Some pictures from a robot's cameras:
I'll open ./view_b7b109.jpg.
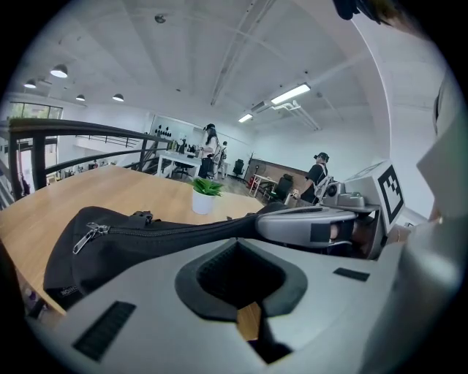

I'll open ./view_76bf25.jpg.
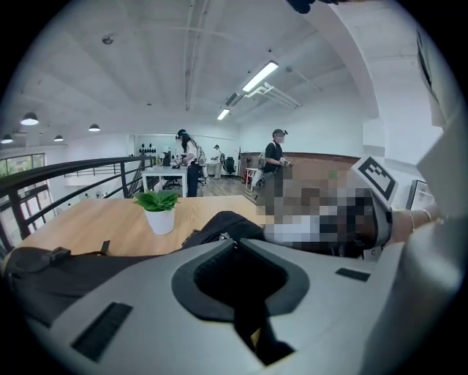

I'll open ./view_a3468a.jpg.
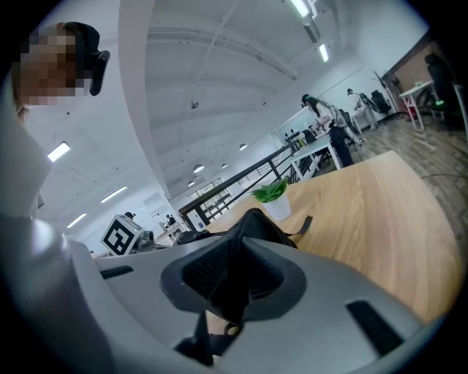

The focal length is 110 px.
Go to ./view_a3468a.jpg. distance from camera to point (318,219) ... 0.28 m
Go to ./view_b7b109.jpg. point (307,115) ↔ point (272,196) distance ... 2.53 m
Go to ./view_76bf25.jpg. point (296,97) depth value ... 2.41 m
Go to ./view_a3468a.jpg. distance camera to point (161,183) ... 3.35 m
